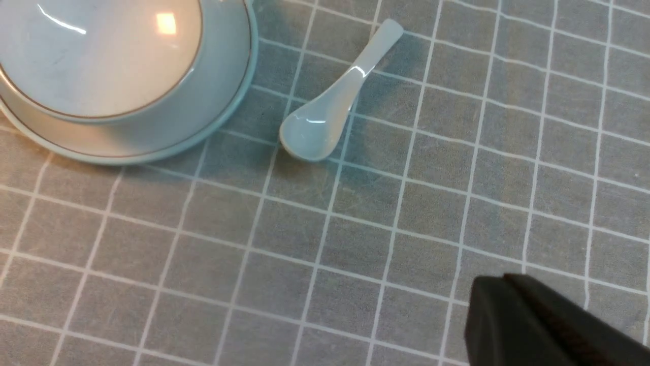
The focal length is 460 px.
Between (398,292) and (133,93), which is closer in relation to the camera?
(133,93)

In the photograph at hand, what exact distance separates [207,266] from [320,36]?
7.60 inches

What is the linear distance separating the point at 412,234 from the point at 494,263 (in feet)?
0.208

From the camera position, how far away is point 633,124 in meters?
0.378

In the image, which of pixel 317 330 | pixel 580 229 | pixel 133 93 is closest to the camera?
pixel 133 93

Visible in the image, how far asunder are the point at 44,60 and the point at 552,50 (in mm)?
371

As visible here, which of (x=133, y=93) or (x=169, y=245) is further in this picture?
(x=169, y=245)

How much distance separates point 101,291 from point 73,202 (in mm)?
63

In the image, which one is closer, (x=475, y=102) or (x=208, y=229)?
(x=208, y=229)

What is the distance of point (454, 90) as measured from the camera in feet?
1.195

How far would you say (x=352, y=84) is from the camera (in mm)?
349

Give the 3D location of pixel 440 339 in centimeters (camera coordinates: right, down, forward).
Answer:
(7.3, 10.2, 31.9)

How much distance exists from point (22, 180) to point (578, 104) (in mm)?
416

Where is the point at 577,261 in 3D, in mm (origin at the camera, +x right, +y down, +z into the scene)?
(181, 52, 345)

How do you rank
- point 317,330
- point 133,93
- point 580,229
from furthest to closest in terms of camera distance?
point 580,229, point 317,330, point 133,93

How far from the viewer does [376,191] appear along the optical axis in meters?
0.337

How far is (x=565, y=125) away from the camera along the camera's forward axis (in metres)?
0.370

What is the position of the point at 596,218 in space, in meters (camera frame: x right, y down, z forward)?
(0.201, 0.020, 0.355)

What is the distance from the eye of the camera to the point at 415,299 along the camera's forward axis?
323 millimetres

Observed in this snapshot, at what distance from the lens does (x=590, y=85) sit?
14.99 inches

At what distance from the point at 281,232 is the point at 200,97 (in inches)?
4.23

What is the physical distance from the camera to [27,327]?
28.9cm

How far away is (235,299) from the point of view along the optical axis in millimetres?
308
